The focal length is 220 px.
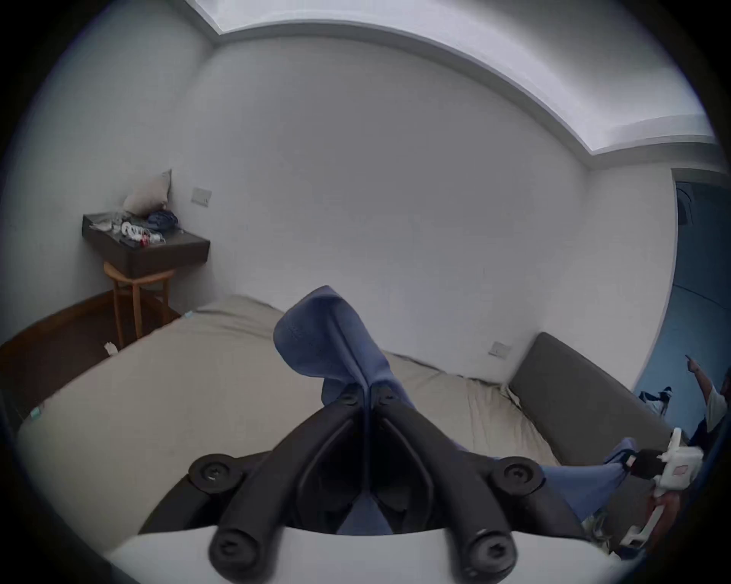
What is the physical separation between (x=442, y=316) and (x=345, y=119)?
4.064 ft

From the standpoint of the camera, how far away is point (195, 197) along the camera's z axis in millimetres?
1030

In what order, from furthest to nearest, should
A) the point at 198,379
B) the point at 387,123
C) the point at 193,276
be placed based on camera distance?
1. the point at 193,276
2. the point at 387,123
3. the point at 198,379

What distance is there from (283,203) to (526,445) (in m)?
1.81

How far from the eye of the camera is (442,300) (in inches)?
46.31

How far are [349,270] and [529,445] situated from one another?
1.36m

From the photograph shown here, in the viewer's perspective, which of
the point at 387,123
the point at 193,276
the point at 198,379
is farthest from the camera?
the point at 193,276

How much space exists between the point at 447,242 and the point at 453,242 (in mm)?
32

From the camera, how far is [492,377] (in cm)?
130.7

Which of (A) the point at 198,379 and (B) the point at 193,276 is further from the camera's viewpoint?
(B) the point at 193,276

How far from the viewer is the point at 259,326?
3.146 ft

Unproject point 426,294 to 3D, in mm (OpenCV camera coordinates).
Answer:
(334, 7, 1169)

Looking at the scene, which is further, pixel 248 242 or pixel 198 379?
pixel 248 242

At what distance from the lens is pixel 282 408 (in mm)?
592

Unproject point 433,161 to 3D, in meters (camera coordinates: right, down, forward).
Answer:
(0.361, -0.704, 0.986)

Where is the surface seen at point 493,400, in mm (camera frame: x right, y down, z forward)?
(782, 665, 1075)

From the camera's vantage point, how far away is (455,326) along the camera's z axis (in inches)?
47.79

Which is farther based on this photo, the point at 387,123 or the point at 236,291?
the point at 236,291

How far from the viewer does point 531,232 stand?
1058 mm

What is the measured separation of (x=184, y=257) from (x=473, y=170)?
1669 millimetres

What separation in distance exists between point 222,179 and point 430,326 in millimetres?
1538

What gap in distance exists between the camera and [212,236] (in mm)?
1097

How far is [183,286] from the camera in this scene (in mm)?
1179
